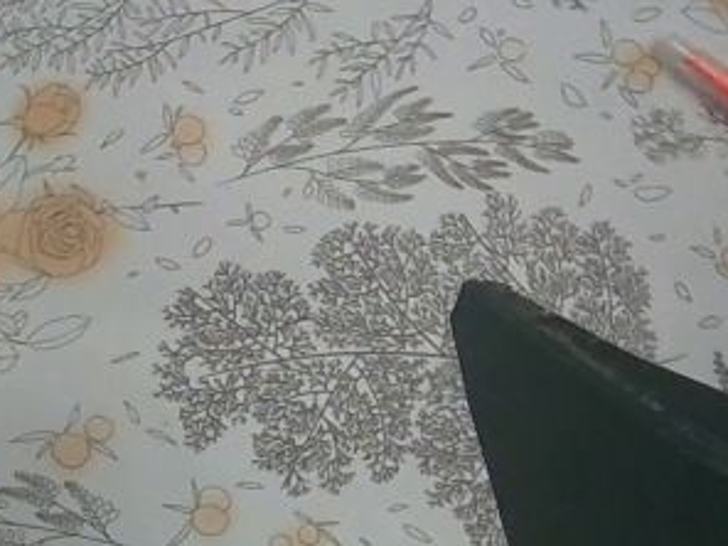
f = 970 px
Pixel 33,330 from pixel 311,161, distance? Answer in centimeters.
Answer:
Taking depth into account, pixel 33,330 and pixel 311,161 are 10.3 cm apart.
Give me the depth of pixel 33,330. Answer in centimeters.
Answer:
Looking through the camera, pixel 33,330 is about 29.3 cm away.
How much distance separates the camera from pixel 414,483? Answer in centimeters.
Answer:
Pixel 414,483 appears at a camera distance of 31.1 cm.
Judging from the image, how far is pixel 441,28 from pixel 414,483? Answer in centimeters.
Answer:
The 3D distance between pixel 441,28 and pixel 414,483 comes to 14.3 cm.
